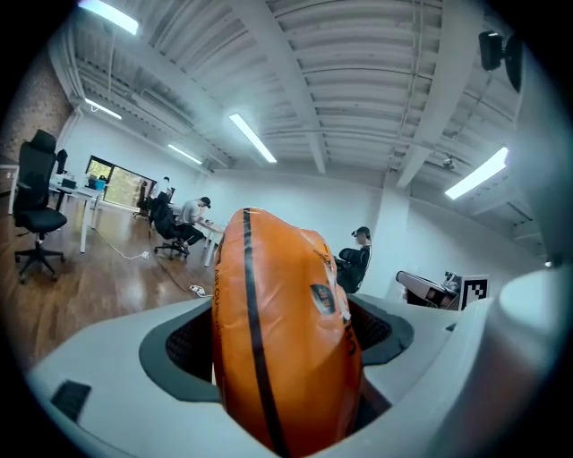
From the lens, the spot at (178, 169) is about 3.78 m away.
When the spot at (347, 179) and the spot at (385, 206) are compared by camera distance, the farther is the spot at (347, 179).
The spot at (233, 140) lies at a distance from the spot at (343, 216) of about 3.16 m.
Along the camera's viewing axis, the spot at (233, 140) is 2.94 m out.
